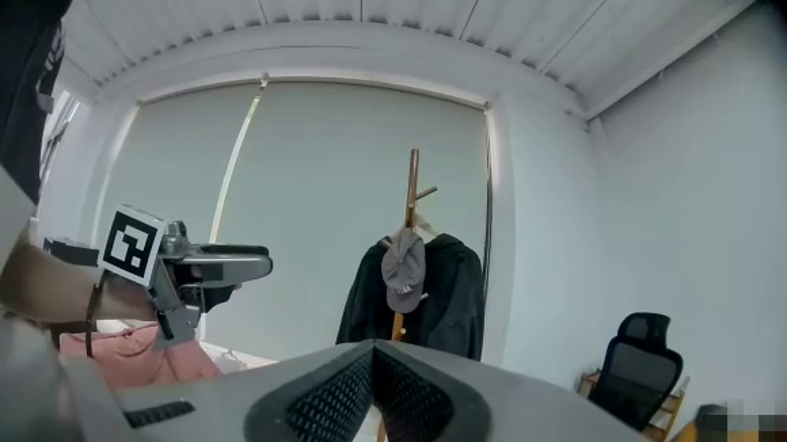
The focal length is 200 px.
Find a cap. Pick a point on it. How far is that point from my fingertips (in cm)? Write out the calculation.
Where the fingertips would meet: pixel (361, 340), depth ≈ 10.7 cm
Cap: pixel (402, 271), depth ≈ 61.9 cm
Forward = object depth - fingertip depth = 61.9 - 10.7 = 51.2 cm
Right of the fingertips ≈ 9.4 cm
Down from the fingertips ≈ 3.0 cm
Straight-line distance = √(forward² + right² + down²) = √(51.2² + 9.4² + 3.0²) = 52.1 cm
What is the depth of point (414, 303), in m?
0.677
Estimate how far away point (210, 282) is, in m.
0.185
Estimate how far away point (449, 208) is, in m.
1.259
